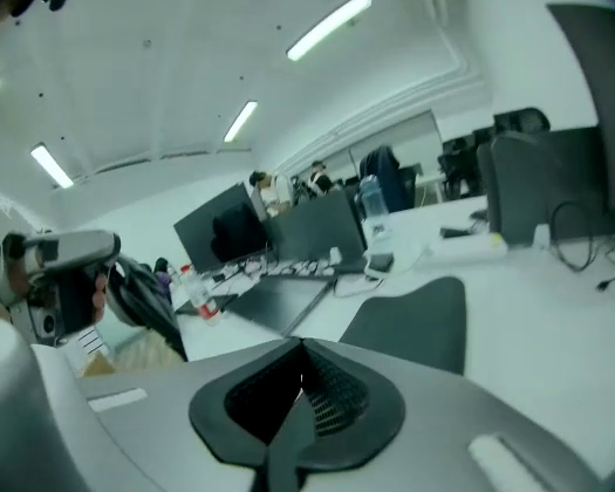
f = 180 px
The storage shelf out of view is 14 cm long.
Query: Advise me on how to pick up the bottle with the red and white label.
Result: Grip it gently around the middle and keep it upright so it doesn't get squeezed or tip over.
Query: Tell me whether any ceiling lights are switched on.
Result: Yes, several ceiling lights are lit.
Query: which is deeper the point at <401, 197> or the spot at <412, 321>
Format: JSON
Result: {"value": "point at <401, 197>"}
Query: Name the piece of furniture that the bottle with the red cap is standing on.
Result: The white desk.
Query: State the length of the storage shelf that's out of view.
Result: 14 cm
